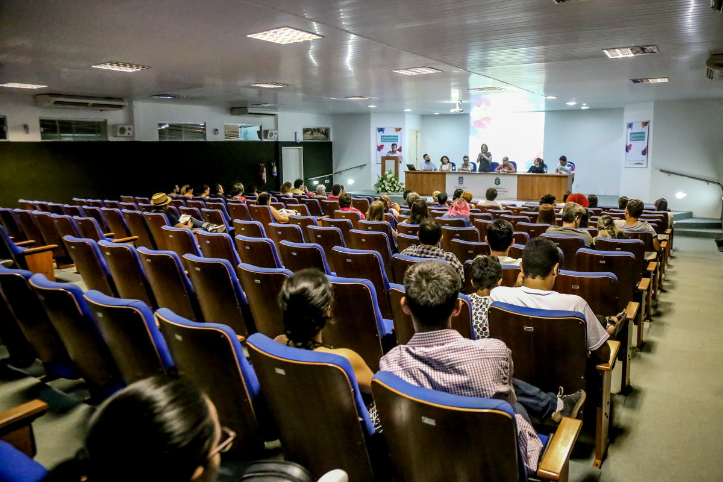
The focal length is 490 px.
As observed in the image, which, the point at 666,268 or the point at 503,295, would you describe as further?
the point at 666,268

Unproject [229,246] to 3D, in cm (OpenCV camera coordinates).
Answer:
(-128, 6, 473)

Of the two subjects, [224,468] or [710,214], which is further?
[710,214]

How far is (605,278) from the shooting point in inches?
130

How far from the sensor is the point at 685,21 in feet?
16.3

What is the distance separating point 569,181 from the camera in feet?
47.1

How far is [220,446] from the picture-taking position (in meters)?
1.06

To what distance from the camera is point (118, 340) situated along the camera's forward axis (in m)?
2.36

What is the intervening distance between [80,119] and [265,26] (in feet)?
30.5

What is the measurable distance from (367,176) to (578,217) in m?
13.8

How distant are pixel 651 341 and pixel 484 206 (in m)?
5.05

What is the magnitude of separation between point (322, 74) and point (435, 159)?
1267 centimetres

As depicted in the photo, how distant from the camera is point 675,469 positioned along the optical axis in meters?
2.61

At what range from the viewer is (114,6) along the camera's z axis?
14.3 ft

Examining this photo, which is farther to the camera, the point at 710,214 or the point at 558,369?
the point at 710,214

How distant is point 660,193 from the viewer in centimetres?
1367

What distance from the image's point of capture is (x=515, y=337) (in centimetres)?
250

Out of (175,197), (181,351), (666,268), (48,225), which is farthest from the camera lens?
(175,197)

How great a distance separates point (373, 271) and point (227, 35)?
350 centimetres

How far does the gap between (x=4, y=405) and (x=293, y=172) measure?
15890mm

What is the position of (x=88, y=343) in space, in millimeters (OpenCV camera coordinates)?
(-1424, 532, 2553)

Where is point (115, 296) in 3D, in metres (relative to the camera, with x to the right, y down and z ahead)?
(-2.28, 0.51, 4.54)

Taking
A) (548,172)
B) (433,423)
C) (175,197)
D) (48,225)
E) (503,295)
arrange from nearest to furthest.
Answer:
1. (433,423)
2. (503,295)
3. (48,225)
4. (175,197)
5. (548,172)
